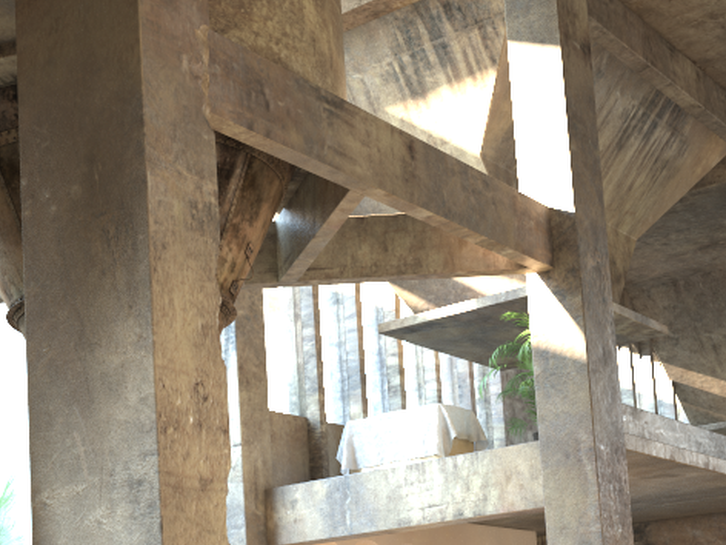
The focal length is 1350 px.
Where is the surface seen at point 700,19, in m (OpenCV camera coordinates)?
(4.08, -2.99, 17.44)

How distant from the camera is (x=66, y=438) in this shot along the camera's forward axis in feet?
26.1

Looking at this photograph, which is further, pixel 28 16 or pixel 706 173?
pixel 706 173

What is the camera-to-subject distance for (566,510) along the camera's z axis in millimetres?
13476

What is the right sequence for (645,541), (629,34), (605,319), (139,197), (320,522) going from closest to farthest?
(139,197) → (605,319) → (320,522) → (629,34) → (645,541)

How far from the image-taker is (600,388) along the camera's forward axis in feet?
45.4

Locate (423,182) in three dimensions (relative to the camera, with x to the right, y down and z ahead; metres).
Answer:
(0.53, -0.77, 12.36)

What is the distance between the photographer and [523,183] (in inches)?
576

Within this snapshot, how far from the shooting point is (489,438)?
2145 centimetres

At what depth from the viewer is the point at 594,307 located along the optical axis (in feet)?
46.3

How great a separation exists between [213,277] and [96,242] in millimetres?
720

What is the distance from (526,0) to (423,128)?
97.3 inches

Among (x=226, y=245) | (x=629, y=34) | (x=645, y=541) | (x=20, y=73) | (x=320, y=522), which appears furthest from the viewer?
(x=645, y=541)

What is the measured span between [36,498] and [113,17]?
2.90 m

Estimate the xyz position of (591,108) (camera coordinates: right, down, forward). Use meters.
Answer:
(2.42, -1.69, 15.05)

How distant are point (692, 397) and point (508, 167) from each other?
1176 centimetres

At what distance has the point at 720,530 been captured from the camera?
1996 cm

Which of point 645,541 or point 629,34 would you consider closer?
point 629,34

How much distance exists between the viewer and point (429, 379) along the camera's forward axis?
20.0 metres

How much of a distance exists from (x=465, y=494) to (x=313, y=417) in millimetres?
3368

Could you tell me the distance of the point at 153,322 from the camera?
25.3ft

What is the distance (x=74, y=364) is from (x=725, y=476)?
1057 cm

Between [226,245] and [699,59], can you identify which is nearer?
[226,245]
